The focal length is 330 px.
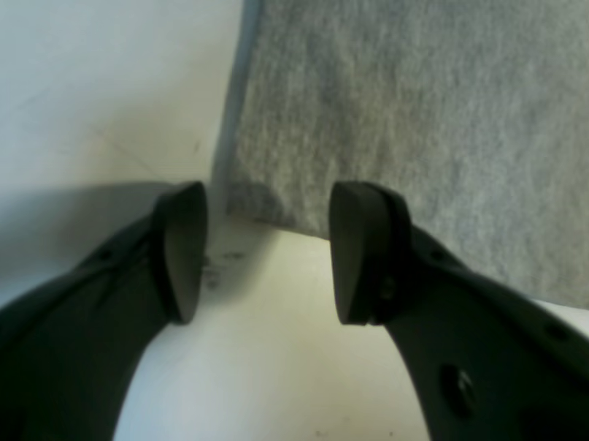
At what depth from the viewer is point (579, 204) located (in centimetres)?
21.9

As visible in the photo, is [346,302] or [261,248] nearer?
[346,302]

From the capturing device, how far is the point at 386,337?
150mm

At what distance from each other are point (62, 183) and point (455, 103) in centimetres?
17.8

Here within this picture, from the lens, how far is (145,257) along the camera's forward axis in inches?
2.95

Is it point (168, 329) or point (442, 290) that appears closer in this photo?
point (442, 290)

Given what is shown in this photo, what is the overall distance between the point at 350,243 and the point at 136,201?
0.235 ft

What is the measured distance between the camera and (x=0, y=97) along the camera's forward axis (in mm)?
95

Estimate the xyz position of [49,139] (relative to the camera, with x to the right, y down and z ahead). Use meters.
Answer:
(-0.077, -0.025, 0.100)

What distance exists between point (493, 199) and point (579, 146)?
89 mm

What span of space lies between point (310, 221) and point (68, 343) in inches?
3.68

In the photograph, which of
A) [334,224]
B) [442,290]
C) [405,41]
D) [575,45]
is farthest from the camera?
[575,45]

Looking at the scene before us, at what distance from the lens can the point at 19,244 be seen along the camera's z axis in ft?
0.315

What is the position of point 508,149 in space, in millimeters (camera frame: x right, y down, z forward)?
(119, -40, 193)

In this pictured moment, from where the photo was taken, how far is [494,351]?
6.2 cm

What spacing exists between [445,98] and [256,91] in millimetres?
101

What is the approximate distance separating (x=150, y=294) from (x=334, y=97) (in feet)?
0.350

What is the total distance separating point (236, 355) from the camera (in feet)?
0.399

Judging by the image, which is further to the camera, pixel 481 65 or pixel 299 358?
pixel 481 65

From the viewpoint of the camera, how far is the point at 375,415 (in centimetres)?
14.4

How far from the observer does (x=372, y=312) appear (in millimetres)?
89

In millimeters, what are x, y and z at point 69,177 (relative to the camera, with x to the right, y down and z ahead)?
(-72, -14, 102)

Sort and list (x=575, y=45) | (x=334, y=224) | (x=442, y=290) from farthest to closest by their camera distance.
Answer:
1. (x=575, y=45)
2. (x=334, y=224)
3. (x=442, y=290)
